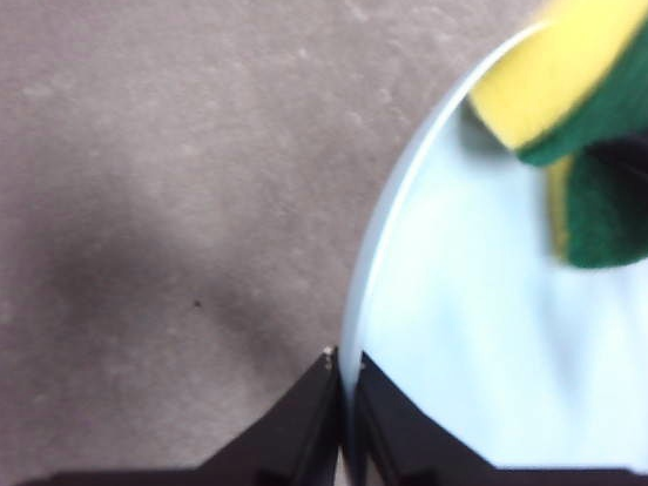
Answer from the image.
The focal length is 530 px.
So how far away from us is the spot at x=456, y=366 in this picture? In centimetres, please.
16.0 cm
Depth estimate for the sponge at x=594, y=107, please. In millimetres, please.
168 mm
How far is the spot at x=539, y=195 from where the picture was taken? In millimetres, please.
181 mm
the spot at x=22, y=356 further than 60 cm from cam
no
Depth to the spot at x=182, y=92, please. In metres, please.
0.378 m
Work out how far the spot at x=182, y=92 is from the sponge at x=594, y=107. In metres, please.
0.286 m
